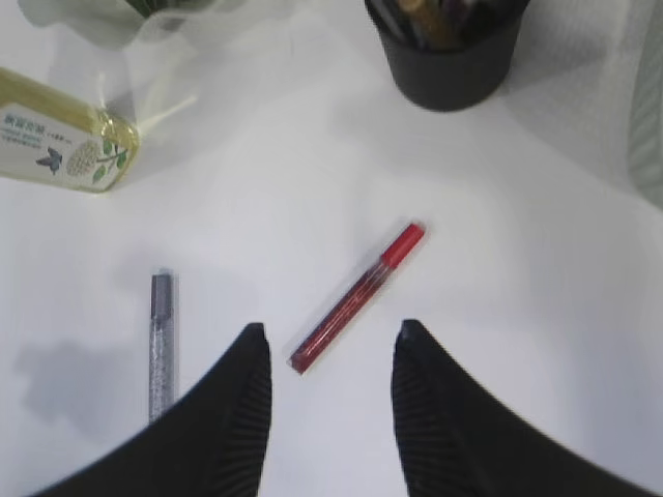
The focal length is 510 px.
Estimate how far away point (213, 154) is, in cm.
38.0
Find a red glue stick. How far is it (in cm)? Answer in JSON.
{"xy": [357, 298], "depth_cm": 33.5}
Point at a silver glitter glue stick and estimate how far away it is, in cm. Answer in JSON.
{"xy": [161, 343], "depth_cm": 36.7}
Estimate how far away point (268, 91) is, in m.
0.374
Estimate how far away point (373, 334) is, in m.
0.341
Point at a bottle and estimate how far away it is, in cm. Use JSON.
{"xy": [62, 145], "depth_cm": 32.6}
